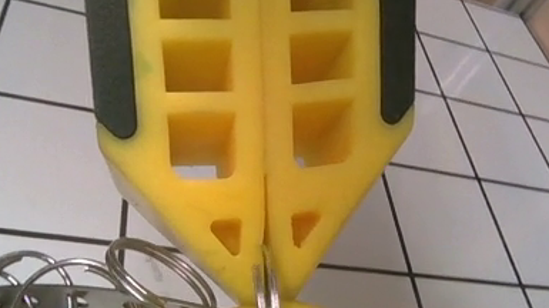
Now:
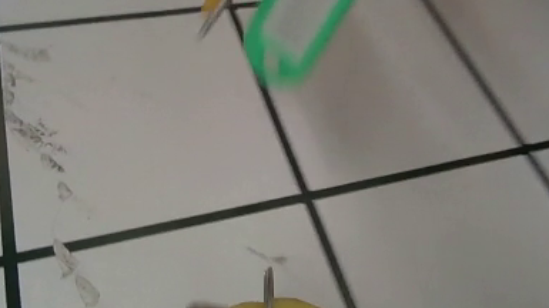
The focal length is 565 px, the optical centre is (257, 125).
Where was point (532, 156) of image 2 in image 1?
[414, 279]
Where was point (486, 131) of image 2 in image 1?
[392, 258]
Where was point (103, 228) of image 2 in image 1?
[170, 243]
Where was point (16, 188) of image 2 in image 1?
[131, 209]
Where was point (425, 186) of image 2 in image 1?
[346, 276]
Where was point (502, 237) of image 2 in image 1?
out of view
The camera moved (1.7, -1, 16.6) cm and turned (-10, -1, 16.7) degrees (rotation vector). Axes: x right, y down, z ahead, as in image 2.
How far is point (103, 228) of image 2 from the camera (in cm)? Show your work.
In image 1: (170, 243)
Lens distortion: small
Corrected for the turn = (170, 243) rotated by (10, 1, -16.7) degrees = (204, 162)
Shift in x = 204 - 103 = 101 px
Pixels from centre = 204 - 257 = -53 px
Depth = (focal length · move right - pixels from centre · move ahead) / shift = (565 · 1.7 - (-53) · 16.6) / 101 = (960.5 - (-879.8)) / 101 = 1840.3 / 101 = 18.2 cm
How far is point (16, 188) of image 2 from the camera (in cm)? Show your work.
In image 1: (131, 209)
Lens distortion: small
Corrected for the turn = (131, 209) rotated by (10, 1, -16.7) degrees = (158, 142)
Shift in x = 158 - 16 = 142 px
Pixels from centre = 158 - 257 = -99 px
Depth = (focal length · move right - pixels from centre · move ahead) / shift = (565 · 1.7 - (-99) · 16.6) / 142 = (960.5 - (-1643.4)) / 142 = 2603.9 / 142 = 18.3 cm
